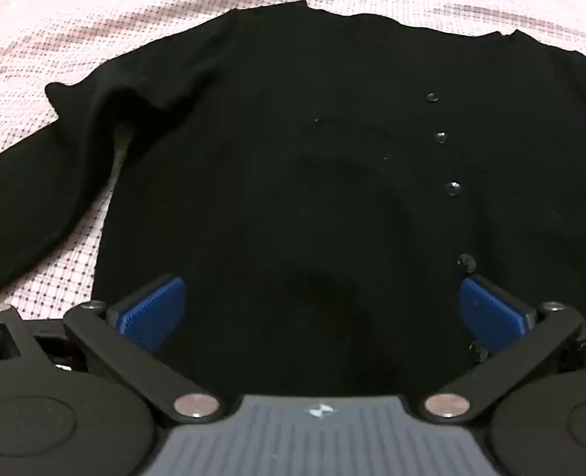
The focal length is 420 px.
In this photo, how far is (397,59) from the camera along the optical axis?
1.190 ft

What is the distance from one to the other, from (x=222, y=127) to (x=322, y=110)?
2.98 inches

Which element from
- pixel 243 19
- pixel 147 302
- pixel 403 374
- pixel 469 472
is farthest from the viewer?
pixel 243 19

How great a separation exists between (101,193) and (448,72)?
0.31m

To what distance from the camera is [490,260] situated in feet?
0.75

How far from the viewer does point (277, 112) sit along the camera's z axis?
0.31m

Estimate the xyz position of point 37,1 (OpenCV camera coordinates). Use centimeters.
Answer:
(-39.8, -34.0, 48.4)

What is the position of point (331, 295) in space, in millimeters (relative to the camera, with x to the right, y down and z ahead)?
(20, 30, 218)

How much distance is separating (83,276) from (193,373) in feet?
0.29

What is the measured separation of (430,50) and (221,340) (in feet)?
1.12

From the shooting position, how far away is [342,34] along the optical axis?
0.39m

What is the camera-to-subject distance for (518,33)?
40.4cm

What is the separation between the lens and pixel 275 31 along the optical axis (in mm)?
386

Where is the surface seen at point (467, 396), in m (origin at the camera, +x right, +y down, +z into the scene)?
(0.029, 0.028, 0.065)

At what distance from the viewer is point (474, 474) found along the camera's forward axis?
48mm

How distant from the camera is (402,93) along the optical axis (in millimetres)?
328

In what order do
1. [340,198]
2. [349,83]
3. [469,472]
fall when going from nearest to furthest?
[469,472]
[340,198]
[349,83]

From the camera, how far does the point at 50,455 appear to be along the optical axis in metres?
0.05

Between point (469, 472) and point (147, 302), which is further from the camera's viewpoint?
point (147, 302)

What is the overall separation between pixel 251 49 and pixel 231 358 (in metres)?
0.28

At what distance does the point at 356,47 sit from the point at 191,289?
0.28 m

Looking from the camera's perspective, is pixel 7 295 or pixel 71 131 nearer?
pixel 7 295

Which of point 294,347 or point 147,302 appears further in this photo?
point 294,347
